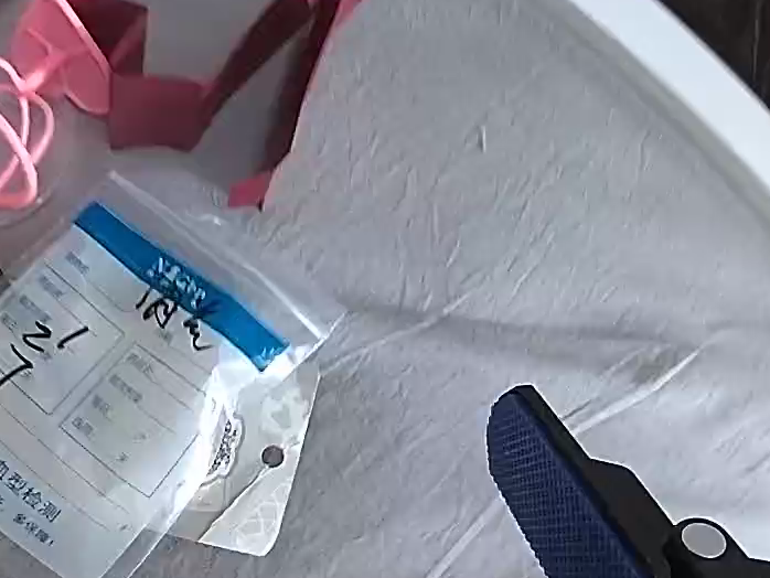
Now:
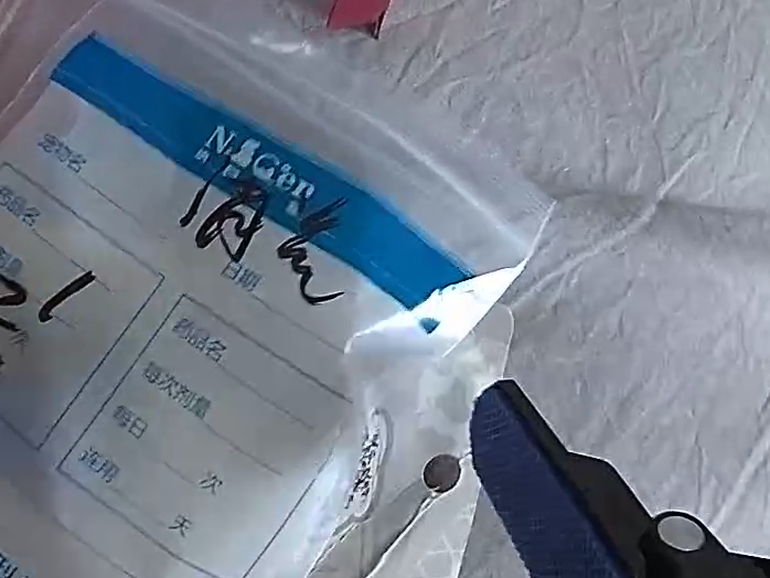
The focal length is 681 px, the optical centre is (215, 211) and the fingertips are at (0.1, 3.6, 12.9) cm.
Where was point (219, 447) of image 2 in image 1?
[146, 420]
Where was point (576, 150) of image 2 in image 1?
[383, 283]
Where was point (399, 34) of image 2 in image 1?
[275, 210]
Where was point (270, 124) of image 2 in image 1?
[188, 259]
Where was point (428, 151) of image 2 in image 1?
[274, 282]
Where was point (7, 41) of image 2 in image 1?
[52, 196]
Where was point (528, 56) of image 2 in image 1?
[359, 224]
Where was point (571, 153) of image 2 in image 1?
[379, 285]
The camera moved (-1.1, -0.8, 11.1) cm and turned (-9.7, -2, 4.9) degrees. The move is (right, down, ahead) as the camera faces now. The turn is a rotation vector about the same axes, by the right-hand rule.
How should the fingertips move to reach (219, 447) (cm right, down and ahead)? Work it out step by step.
In image 1: (146, 420)
Lens distortion: small
Without the rotation = (146, 420) rotated by (9.7, 2, -4.9) degrees = (185, 303)
Shift in y = 303 - 447 = -144 px
Pixels from centre = 303 - 211 = 92 px
Depth = (focal length * move down - pixels from centre * move ahead) / shift = (681 * (-0.8) - 92 * 11.1) / (-144) = (-544.8 - 1021.2) / (-144) = -1566 / (-144) = 10.9 cm
Right of the camera: about 0.1 cm
Down from the camera: about 3.9 cm
Offset = (right, down, depth) - fingertips = (0.1, 3.9, 10.9) - (0.1, 3.6, 12.9) = (0.0, 0.3, -2.0) cm
Is that point where the fingertips would close? yes
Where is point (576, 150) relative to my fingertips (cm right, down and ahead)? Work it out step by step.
In image 1: (383, 283)
Lens distortion: too large to triangulate
Depth by eye: about 14.2 cm
Right of the camera: about 8.4 cm
Down from the camera: about -1.4 cm
Offset = (right, down, depth) - fingertips = (8.4, -1.4, 14.2) - (0.1, 3.6, 12.9) = (8.3, -5.0, 1.3) cm
Is that point where the fingertips would close? no
